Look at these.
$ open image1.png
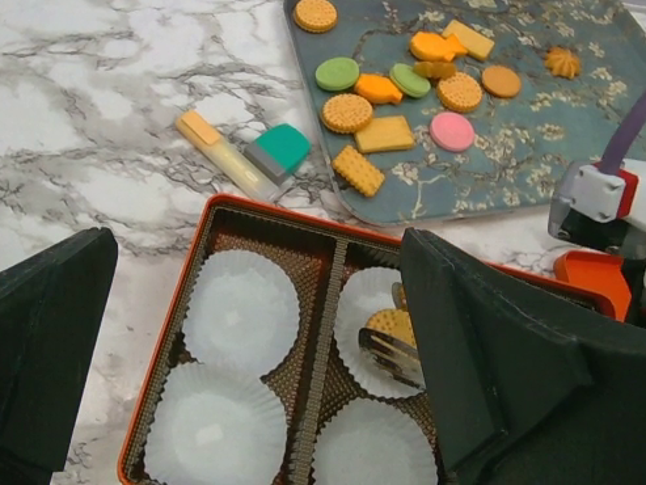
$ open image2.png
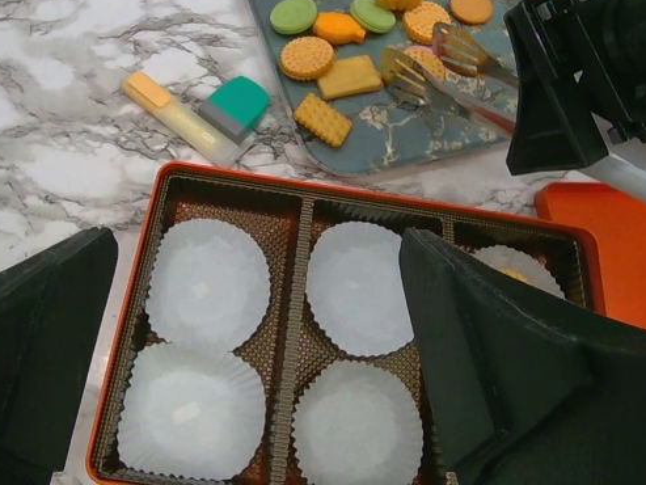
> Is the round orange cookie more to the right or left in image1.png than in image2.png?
Right.
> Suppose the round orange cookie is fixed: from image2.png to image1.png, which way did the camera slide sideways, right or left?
Left.
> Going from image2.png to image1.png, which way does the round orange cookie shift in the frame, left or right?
Right.
